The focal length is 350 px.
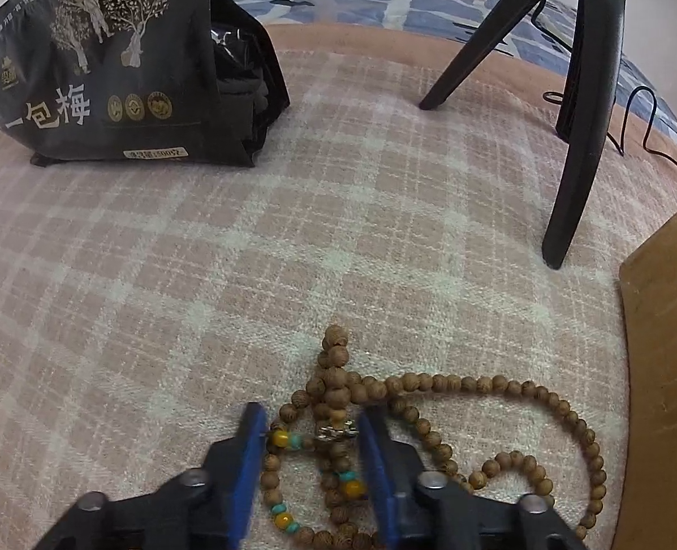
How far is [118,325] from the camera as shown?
0.13 metres

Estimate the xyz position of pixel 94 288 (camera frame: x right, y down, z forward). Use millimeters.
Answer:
(-120, 3, 142)

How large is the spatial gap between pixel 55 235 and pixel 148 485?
0.16 metres

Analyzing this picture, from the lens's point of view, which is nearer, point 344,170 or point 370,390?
point 370,390

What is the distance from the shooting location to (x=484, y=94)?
227mm

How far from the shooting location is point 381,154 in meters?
0.18

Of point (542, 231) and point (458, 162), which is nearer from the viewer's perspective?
point (542, 231)

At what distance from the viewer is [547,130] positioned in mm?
212

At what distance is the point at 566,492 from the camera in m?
0.10

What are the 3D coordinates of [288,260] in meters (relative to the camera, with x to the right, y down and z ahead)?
(-0.021, -0.006, 0.148)

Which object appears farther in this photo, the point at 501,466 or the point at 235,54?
the point at 235,54

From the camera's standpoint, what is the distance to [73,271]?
0.15 m

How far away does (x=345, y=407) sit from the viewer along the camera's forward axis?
0.11 m

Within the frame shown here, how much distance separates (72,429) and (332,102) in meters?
0.23

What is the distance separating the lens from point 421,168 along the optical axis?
0.18 m

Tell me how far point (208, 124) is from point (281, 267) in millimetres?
83

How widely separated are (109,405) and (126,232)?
0.298 ft
